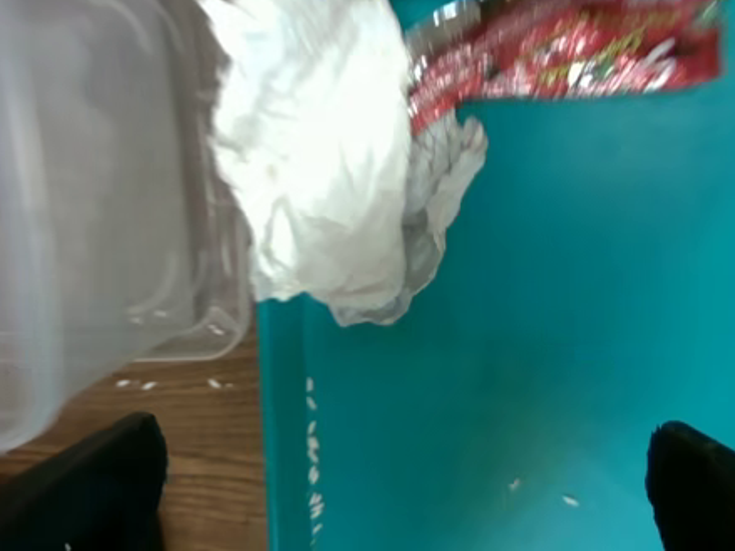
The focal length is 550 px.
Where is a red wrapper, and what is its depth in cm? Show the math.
Position in the image: (605, 30)
Opposite edges: (442, 48), (718, 3)
Apparent size = √((718 - 442)² + (48 - 3)²) = 280 px
Actual size ≈ 8.9 cm
Distance = focal length · actual size / apparent size = 550 · 8.9 / 280 = 17.5 cm
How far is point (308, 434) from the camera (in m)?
0.255
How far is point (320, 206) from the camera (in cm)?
20.1
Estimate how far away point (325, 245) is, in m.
0.204
